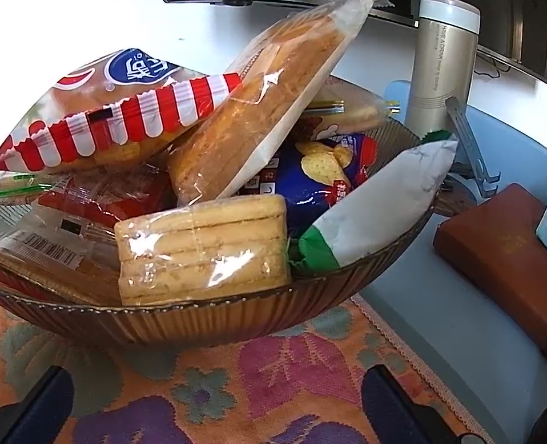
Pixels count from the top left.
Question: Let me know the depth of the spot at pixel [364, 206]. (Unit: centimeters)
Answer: Around 11.0 cm.

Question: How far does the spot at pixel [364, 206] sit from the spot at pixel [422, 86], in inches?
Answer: Roughly 12.8 in.

